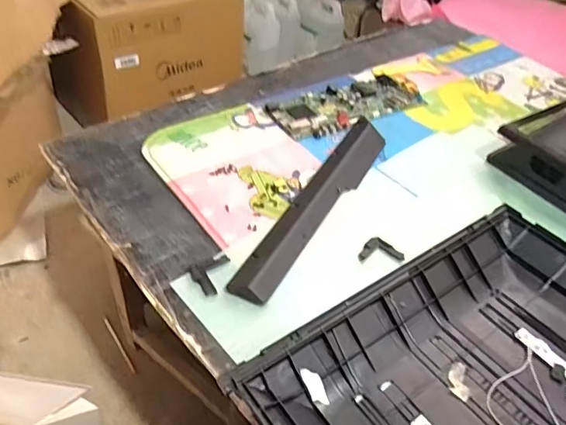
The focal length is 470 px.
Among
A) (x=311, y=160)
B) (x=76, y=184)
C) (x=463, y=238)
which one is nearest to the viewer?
(x=463, y=238)

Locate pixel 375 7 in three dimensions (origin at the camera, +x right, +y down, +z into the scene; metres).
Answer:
(0.247, -0.546, 1.243)

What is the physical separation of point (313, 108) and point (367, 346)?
1.443 ft

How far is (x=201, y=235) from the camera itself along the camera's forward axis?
55.9cm

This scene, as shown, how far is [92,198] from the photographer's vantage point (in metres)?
0.58

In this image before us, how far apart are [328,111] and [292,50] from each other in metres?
0.65

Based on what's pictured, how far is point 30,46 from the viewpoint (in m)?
0.71

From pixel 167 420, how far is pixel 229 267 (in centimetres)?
30.3

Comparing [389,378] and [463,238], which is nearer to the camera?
[389,378]

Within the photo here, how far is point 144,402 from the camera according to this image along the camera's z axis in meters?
0.69

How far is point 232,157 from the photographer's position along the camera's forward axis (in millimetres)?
662

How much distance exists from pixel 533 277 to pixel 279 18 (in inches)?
39.21

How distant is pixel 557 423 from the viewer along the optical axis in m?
0.42

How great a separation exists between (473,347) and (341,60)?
636mm

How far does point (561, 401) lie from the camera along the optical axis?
439 millimetres

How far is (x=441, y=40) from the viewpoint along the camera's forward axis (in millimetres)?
1038

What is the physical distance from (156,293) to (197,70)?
0.68 metres

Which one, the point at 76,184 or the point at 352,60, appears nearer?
the point at 76,184

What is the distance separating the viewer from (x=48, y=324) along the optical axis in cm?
76.3

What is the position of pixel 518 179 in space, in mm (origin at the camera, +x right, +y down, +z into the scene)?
(348, -49, 690)

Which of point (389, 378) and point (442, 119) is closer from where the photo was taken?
point (389, 378)

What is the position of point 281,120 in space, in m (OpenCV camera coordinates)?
(-0.002, -0.142, 0.724)

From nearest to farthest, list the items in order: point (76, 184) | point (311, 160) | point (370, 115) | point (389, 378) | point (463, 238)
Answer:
point (389, 378), point (463, 238), point (76, 184), point (311, 160), point (370, 115)
